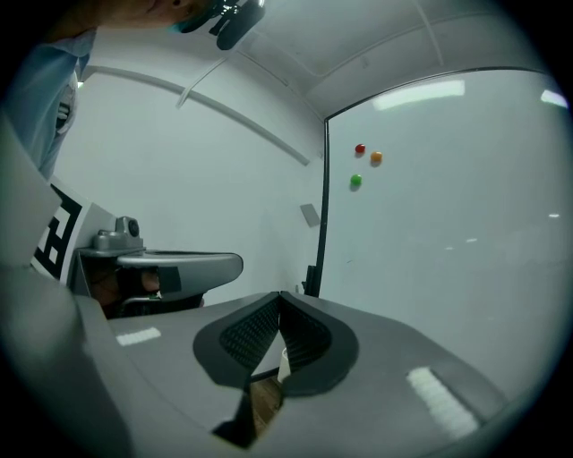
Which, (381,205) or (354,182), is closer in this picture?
(381,205)

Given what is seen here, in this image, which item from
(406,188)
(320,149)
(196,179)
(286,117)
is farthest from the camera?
(320,149)

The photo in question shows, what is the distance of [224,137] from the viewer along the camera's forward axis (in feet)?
2.690

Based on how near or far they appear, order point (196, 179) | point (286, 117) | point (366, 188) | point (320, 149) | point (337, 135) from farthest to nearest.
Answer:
point (320, 149)
point (286, 117)
point (196, 179)
point (337, 135)
point (366, 188)

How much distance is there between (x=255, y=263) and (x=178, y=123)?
1086mm

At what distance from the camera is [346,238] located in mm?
298

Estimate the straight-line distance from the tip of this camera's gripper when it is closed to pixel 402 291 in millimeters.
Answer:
239

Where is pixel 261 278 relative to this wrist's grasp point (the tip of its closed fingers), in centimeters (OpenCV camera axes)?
(-15.9, 30.5, 79.3)

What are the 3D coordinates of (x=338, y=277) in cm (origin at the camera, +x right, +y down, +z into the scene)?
(12.1, 11.5, 28.6)

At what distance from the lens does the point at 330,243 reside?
32.5 cm

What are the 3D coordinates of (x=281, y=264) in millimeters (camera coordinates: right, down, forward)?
(-32, 285, 1016)

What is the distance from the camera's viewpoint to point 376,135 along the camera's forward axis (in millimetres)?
286

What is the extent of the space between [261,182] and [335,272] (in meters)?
0.866

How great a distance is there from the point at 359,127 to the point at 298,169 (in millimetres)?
966

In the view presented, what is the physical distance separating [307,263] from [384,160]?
1.026 m

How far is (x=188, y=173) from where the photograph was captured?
66.9 cm

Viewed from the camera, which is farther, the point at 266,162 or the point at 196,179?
the point at 266,162

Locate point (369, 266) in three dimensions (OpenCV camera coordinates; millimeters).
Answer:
(170, 79, 244)

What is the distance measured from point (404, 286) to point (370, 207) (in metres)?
0.175

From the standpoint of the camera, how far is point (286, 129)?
3.697 feet

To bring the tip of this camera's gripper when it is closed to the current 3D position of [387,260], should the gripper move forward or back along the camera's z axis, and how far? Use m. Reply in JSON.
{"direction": "forward", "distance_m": 0.115}

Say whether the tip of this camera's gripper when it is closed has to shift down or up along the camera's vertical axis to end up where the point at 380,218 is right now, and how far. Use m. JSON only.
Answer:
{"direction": "up", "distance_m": 0.071}

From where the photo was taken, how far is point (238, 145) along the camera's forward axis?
88.8 cm

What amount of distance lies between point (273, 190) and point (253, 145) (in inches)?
16.02

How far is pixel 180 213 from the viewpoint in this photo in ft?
2.080

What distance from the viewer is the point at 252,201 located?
0.918 meters

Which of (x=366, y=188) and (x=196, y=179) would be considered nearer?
(x=366, y=188)
